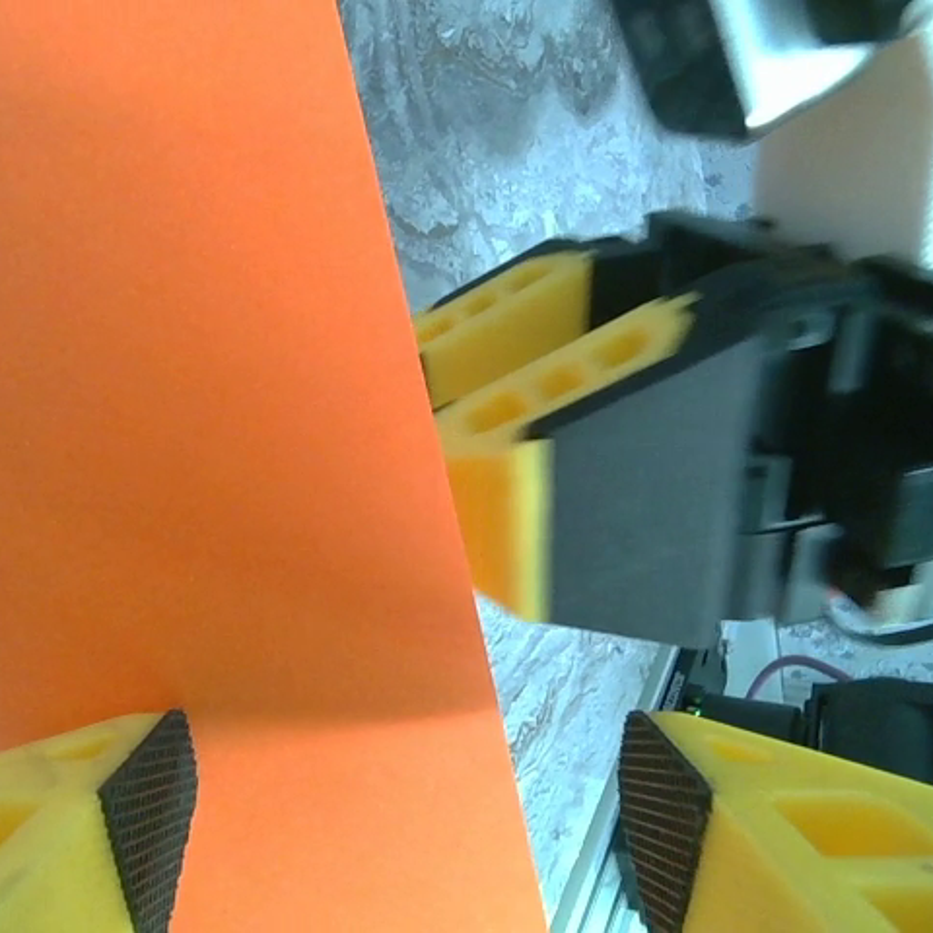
L/R offset to the paper at (115, 389) from the tips? Use a full sentence. Measured left/right from the fingertips, the paper at (115, 389) sits 3.0 cm to the left.
Which way, up or down in the wrist camera picture, should the jaws move so they point straight at the paper at (115, 389)? Use a full sentence. For the jaws to point directly at the paper at (115, 389), the camera frame direction is up.
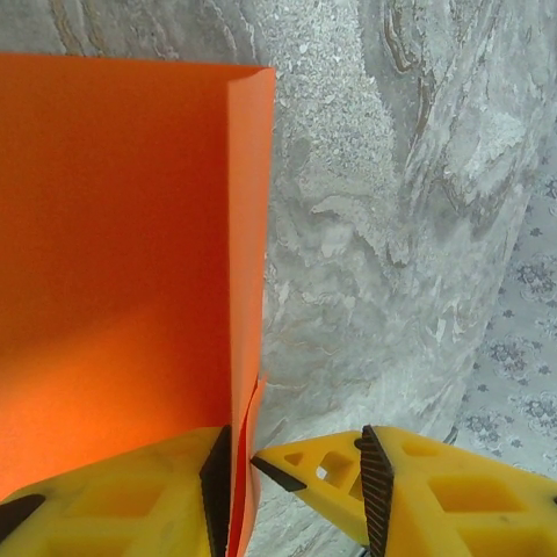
L/R offset to the sheet at (78, 257) from the tips? Use a full sentence. Measured left/right from the fingertips, the sheet at (78, 257) sits 4.5 cm to the left.
Which way, up or down in the wrist camera picture, should the jaws move so they point straight at the sheet at (78, 257)? Use a full sentence. For the jaws to point directly at the sheet at (78, 257), the camera frame direction is up.
